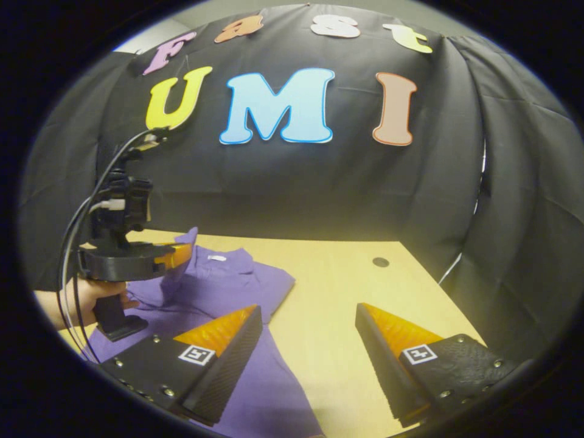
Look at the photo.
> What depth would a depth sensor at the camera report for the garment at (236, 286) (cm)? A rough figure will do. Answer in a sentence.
The camera depth at the garment at (236, 286) is 40 centimetres.
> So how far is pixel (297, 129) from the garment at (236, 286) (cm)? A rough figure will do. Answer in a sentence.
The 3D distance between pixel (297, 129) and the garment at (236, 286) comes to 48 centimetres.
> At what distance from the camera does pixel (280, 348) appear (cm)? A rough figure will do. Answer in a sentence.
In this image, the depth of pixel (280, 348) is roughly 25 centimetres.
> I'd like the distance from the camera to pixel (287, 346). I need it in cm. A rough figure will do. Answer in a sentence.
By my estimate, pixel (287, 346) is 26 centimetres from the camera.
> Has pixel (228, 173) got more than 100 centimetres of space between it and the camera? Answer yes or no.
no
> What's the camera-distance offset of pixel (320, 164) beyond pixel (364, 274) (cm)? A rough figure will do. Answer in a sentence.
Along the optical axis, pixel (320, 164) lies beyond pixel (364, 274) by 9 centimetres.
